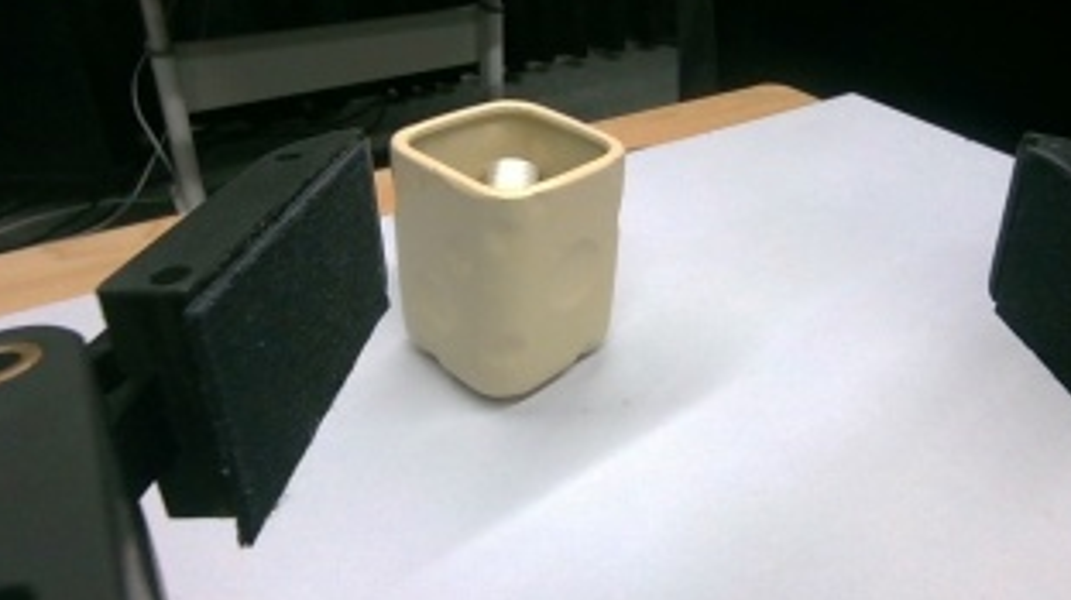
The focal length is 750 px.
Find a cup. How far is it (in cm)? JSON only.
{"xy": [550, 241], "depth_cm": 29.8}
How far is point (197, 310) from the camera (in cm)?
5.0
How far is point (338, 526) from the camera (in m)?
0.273
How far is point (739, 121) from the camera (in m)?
0.701
